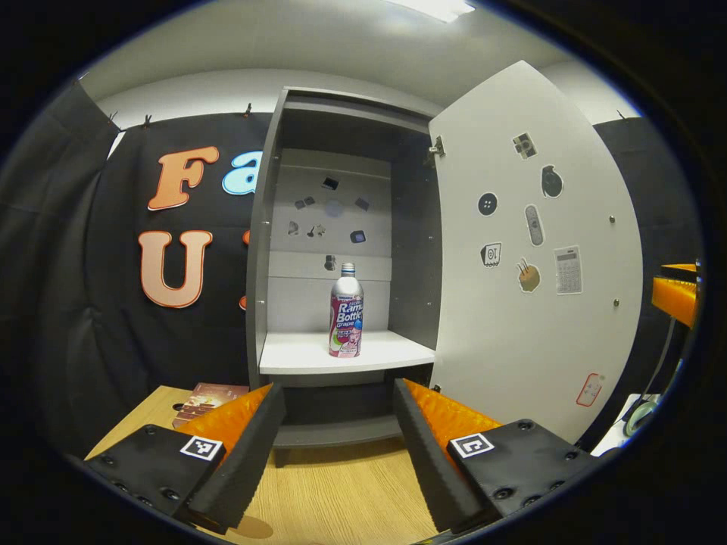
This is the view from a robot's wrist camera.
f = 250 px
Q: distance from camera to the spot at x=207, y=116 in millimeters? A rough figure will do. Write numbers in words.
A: Seven hundred two millimetres
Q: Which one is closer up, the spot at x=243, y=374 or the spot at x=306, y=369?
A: The spot at x=306, y=369
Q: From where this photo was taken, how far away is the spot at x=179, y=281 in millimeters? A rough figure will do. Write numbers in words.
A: Six hundred sixty-nine millimetres
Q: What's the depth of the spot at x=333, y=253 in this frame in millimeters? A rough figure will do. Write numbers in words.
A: Six hundred ninety-eight millimetres
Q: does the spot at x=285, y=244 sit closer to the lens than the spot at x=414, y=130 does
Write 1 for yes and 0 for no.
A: 0
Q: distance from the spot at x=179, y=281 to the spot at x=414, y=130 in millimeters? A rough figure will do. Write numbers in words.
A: Nine hundred millimetres
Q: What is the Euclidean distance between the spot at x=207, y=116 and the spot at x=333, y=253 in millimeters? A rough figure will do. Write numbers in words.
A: Nine hundred fifty-nine millimetres
